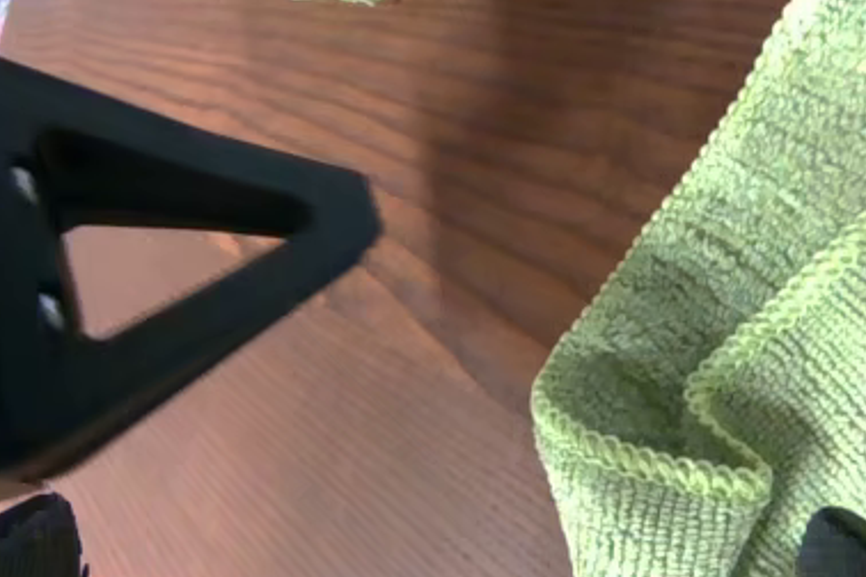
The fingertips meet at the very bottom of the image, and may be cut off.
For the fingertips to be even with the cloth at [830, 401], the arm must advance 3 cm.
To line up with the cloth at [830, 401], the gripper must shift right.
